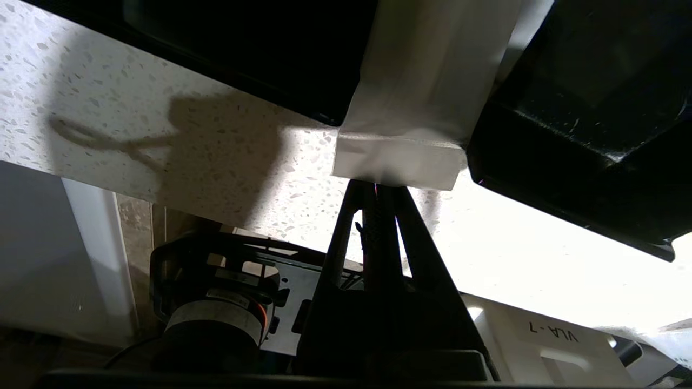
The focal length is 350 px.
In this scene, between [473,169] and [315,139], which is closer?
[473,169]

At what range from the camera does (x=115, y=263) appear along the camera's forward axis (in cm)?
74.5

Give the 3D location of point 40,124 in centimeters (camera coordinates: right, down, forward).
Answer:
(-15.3, -3.7, 17.4)

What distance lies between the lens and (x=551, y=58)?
0.404ft

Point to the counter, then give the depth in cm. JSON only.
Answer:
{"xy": [227, 156], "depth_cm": 18.0}

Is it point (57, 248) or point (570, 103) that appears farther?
point (57, 248)

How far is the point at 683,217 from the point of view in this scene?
0.397 feet

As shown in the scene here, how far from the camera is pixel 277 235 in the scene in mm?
226

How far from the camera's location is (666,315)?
0.256m

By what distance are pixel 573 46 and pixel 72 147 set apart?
0.233 metres

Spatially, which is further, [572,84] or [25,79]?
[25,79]

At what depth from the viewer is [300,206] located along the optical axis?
0.663ft

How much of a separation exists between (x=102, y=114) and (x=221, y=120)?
0.192ft

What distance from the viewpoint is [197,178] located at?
0.633 ft

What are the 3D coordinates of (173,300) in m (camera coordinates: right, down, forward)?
(-0.163, 0.097, 0.329)

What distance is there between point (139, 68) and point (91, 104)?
0.122 ft

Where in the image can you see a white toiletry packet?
(416, 108)

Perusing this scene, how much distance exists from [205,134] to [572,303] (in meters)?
0.273

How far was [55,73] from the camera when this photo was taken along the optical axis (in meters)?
0.153
